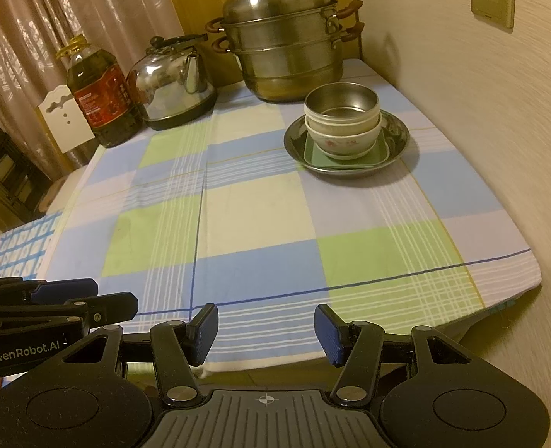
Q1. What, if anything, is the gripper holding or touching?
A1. The gripper isn't holding or touching anything.

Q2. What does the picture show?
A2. A black two-fingered gripper is in front of a table with a pastel checked cloth, on which stand stacked bowls, a steamer pot, a kettle and a bottle of dark liquid.

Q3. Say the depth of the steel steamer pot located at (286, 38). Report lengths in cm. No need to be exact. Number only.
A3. 52

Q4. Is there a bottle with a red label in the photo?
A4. Yes, there is a bottle with a red label.

